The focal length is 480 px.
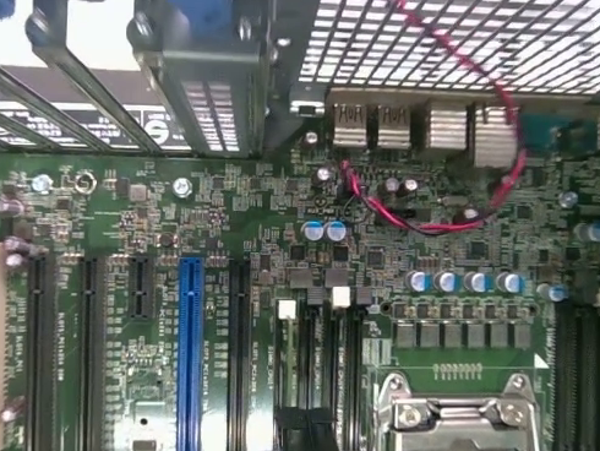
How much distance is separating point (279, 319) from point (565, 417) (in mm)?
136

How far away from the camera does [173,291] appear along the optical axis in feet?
0.67

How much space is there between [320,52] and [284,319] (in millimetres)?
109

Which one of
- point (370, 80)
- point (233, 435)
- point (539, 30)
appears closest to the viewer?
point (539, 30)

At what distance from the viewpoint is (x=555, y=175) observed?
0.22m

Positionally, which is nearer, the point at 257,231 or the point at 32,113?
the point at 32,113

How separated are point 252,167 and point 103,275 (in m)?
0.08

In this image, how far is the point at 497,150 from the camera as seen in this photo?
189 millimetres

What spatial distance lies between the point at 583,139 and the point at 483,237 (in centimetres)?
5.8

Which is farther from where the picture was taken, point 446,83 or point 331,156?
point 331,156

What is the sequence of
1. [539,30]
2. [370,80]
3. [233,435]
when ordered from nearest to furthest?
[539,30]
[370,80]
[233,435]

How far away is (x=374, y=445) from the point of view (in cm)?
20.5

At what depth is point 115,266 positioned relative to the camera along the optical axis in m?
0.20

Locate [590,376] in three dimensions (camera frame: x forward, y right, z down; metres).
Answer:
(0.215, 0.129, 0.067)

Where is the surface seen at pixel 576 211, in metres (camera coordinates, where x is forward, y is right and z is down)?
(0.222, 0.125, -0.006)

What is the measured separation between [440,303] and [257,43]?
15.1 centimetres

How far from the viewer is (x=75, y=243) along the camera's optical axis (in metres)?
0.20

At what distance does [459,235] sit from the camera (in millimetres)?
216

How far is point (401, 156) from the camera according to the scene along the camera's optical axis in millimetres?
214

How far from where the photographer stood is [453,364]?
0.21 meters

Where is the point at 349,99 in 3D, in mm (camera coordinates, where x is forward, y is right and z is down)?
(188, 19, -48)

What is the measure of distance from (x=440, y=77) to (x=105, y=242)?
146 millimetres

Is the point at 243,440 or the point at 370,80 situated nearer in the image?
the point at 370,80
